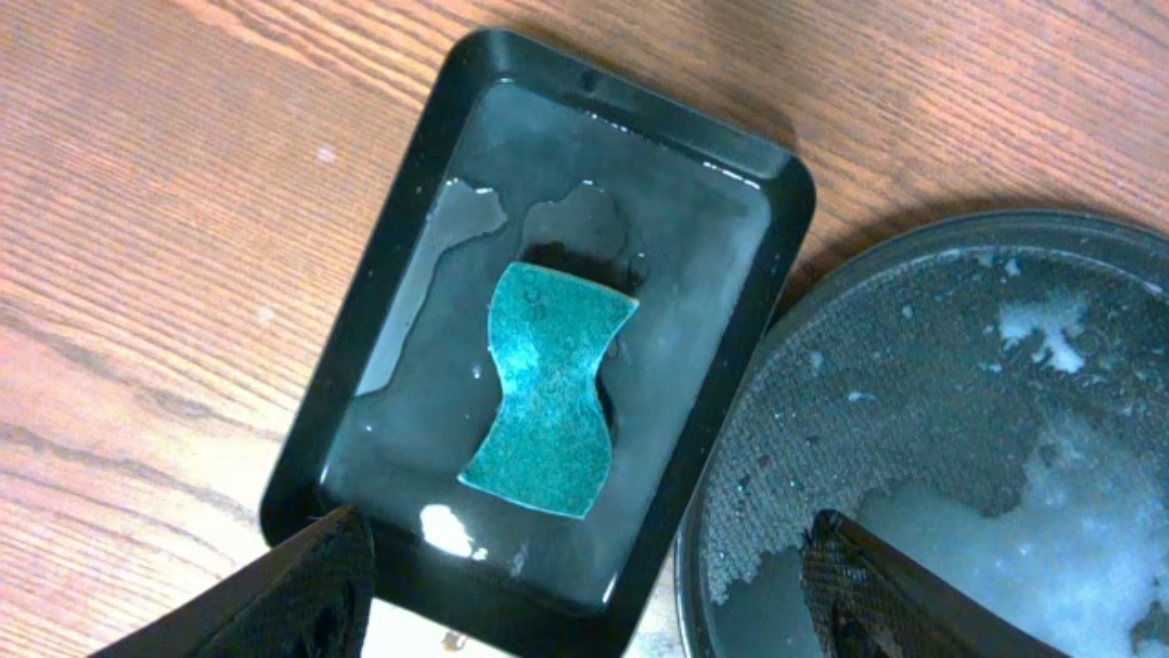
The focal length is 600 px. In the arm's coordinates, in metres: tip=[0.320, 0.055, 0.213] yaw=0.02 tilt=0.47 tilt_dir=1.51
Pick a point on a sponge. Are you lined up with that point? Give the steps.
Sponge: at (550, 392)
Where the gripper would land: (572, 404)
Error right in the picture ≈ -0.010 m
Error up in the picture ≈ 0.006 m
Picture right, in the arm's axes = (cos(yaw), sin(yaw)) = (cos(0.02), sin(0.02)) = (1.000, 0.020)
Picture up, in the arm's axes = (-sin(yaw), cos(yaw)) = (-0.020, 1.000)
Move = error right × picture right + error up × picture up = -0.010 × (1.000, 0.020) + 0.006 × (-0.020, 1.000) = (-0.010, 0.006) m
New position = tip + move = (0.320, 0.055) + (-0.010, 0.006) = (0.310, 0.061) m
Length of the move = √((-0.010)² + 0.006²) = 0.012 m
Lined up (within 0.02 m)? 0.012 < 0.02, so yes
